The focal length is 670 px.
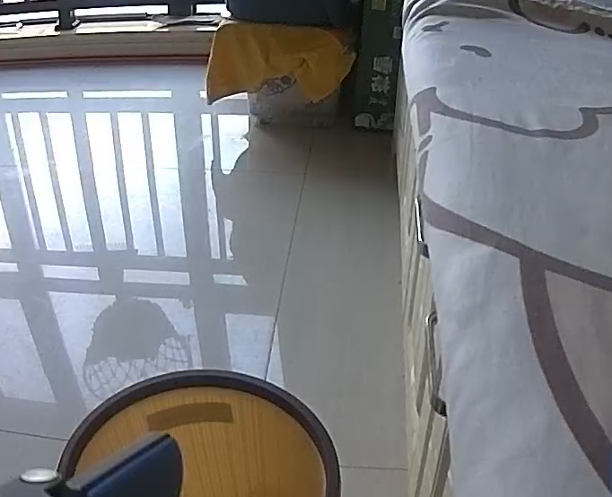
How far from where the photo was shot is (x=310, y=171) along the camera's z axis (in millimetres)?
1525

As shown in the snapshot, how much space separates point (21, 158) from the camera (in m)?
1.614

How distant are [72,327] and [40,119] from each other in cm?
95.3

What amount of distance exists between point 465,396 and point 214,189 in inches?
49.60

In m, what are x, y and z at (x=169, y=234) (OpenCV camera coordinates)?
(-0.274, -0.028, 1.316)

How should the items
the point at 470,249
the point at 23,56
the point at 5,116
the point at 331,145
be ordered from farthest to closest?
the point at 23,56 > the point at 5,116 > the point at 331,145 > the point at 470,249

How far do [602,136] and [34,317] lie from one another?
3.235ft

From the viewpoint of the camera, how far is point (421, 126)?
0.443 meters

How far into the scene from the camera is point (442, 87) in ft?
1.553

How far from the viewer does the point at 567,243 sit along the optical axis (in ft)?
0.997

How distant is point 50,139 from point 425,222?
5.161ft

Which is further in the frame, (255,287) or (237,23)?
(237,23)

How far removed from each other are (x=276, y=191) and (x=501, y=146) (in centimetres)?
108.0

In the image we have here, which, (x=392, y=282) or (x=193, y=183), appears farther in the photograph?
(x=193, y=183)

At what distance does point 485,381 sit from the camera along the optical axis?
0.239 meters

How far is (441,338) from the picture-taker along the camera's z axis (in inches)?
10.91

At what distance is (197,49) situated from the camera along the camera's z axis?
2.163 m

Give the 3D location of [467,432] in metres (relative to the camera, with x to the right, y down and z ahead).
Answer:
(0.057, 0.066, 0.229)

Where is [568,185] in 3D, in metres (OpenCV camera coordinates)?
(0.146, -0.036, 0.353)

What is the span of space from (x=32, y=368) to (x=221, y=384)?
0.521 meters

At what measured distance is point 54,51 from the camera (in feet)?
7.199

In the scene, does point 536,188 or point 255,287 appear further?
point 255,287

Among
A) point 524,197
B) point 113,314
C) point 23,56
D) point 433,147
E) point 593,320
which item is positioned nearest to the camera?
point 593,320
